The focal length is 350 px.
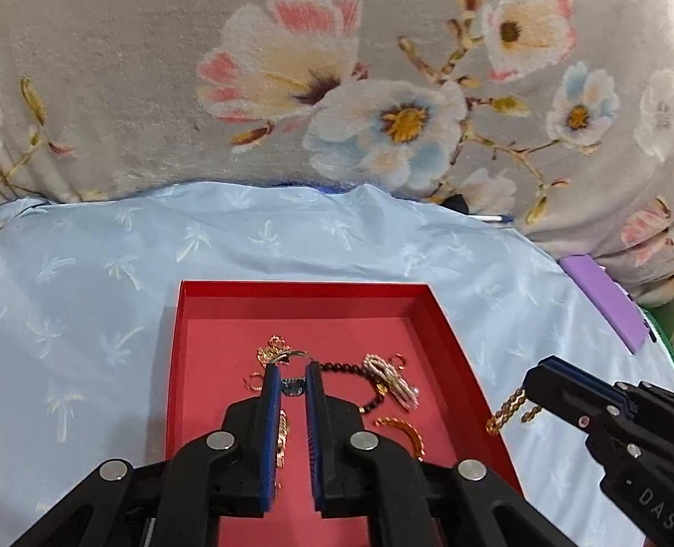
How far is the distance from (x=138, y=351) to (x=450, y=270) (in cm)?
37.0

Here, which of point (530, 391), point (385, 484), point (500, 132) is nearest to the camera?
point (385, 484)

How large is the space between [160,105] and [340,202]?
267mm

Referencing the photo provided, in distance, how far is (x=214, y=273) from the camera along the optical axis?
1.164 feet

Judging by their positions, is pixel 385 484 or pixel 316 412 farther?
pixel 316 412

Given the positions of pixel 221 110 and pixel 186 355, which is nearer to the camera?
pixel 186 355

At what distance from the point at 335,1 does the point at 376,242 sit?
287 mm

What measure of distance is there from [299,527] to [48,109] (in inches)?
19.85

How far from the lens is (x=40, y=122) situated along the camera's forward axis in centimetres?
28.8

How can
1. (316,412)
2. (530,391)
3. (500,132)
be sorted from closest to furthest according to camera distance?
1. (316,412)
2. (530,391)
3. (500,132)

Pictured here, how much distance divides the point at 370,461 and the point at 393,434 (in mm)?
223

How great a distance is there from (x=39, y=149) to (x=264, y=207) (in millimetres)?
326

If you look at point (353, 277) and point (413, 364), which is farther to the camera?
point (353, 277)

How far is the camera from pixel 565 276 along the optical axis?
563 millimetres

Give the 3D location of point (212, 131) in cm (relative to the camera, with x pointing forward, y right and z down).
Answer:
(38.7, -14.9, -17.6)

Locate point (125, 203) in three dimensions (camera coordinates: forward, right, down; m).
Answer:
(0.389, -0.270, -0.093)

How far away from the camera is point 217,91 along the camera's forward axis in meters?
0.346

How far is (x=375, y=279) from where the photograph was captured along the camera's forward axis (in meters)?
0.406

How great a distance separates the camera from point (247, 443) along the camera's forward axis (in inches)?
3.03

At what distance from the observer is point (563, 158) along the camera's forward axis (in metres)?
0.493

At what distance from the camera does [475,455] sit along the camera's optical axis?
0.254 metres

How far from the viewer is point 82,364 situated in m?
0.235

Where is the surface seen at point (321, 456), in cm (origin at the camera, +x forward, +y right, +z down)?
(7.3, -0.3, 4.2)
